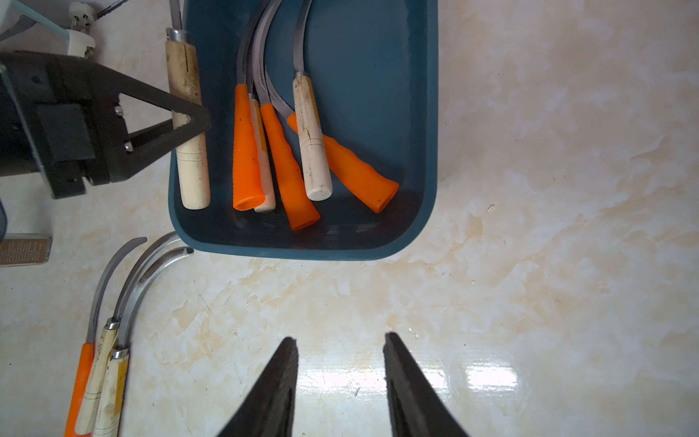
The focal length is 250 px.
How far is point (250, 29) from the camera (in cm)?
31.5
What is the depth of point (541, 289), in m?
0.206
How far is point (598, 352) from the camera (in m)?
0.192
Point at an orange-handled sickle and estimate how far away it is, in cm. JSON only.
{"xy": [375, 190], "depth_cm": 22.9}
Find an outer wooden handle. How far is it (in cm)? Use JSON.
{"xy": [314, 160], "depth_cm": 22.5}
